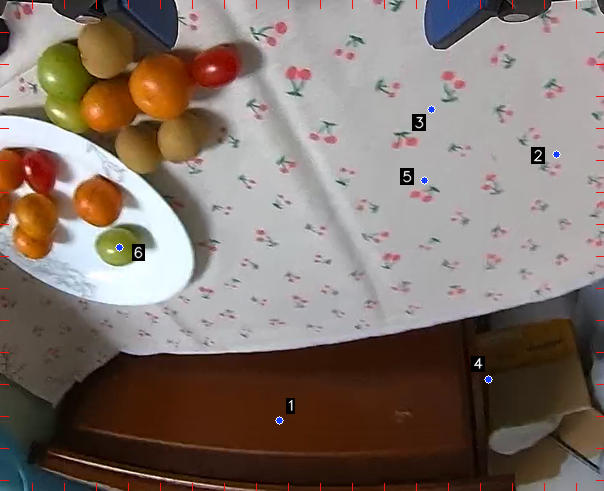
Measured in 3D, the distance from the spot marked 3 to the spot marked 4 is 417mm.
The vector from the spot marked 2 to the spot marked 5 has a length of 81mm.
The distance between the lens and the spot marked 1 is 434mm.
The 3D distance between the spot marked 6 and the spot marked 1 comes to 232mm.
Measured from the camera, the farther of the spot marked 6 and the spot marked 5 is the spot marked 6.
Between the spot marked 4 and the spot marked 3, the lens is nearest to the spot marked 3.
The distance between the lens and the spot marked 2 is 240mm.
